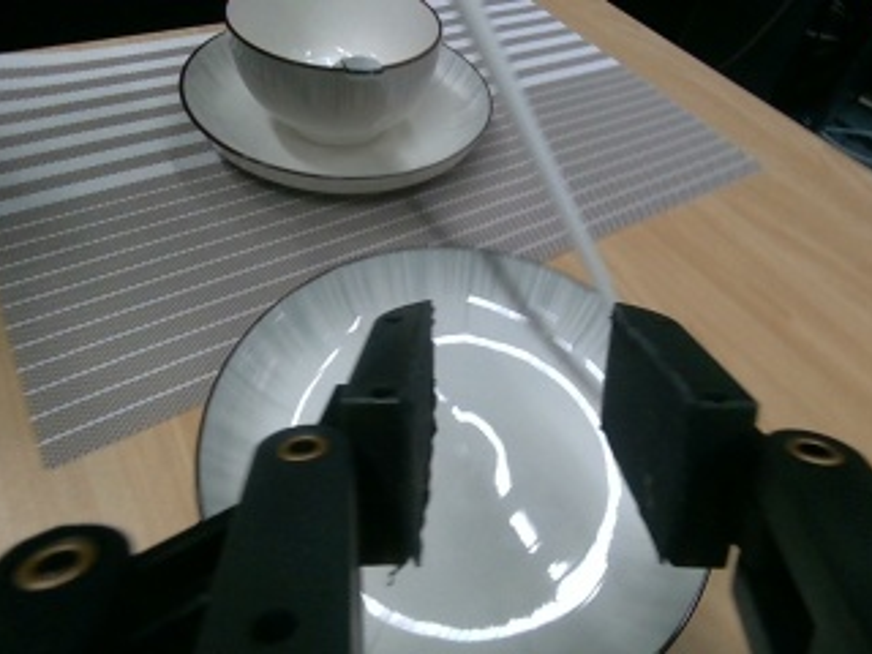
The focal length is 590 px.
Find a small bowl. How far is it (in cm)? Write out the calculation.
Location: (336, 85)
Edges: (241, 72), (431, 72)
Size in pixels = 431 - 241 = 190 px
Real size: about 9.6 cm
Depth = focal length * real size / size in pixels = 590 * 9.6 / 190 = 29.8 cm
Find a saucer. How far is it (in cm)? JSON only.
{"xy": [418, 151], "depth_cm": 36.1}
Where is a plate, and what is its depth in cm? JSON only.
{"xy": [540, 579], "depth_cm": 20.3}
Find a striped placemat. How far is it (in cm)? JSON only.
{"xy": [148, 246], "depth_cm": 29.1}
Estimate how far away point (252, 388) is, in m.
0.21
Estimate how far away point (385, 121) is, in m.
0.32
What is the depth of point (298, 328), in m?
0.23
